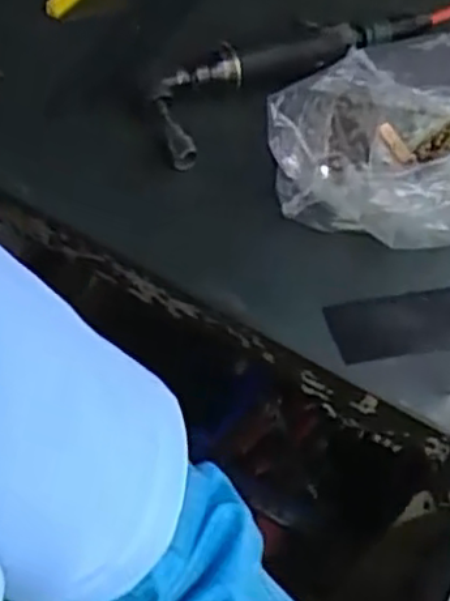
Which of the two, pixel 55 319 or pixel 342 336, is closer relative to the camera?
pixel 55 319

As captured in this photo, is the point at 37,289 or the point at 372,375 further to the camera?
the point at 372,375

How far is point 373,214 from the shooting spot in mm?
630

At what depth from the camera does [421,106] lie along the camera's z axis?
699 millimetres

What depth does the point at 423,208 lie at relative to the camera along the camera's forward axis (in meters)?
0.600

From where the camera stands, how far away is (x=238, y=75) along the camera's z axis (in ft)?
2.429

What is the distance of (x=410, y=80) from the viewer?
0.692 metres

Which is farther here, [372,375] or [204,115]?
[204,115]

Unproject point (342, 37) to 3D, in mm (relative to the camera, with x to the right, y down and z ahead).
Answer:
(106, -237, 776)

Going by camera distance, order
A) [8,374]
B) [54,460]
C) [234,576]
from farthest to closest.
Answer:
1. [234,576]
2. [54,460]
3. [8,374]

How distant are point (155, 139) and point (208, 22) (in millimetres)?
242

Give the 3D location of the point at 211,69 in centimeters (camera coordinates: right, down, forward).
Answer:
(-1.2, -19.9, 74.1)

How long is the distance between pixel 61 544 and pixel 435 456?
344 millimetres

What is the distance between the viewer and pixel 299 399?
95.9 cm

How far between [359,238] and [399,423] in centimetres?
15.2

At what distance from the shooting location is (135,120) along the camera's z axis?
28.76 inches

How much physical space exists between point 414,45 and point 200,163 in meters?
0.196

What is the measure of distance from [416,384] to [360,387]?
0.043 m

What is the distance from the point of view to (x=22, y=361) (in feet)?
0.900

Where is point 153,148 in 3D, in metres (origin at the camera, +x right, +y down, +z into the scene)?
(-0.061, -0.128, 0.715)

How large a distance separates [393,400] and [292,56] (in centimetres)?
33.5

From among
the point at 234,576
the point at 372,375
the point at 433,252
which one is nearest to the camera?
the point at 234,576

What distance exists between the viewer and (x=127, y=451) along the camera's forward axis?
1.069ft
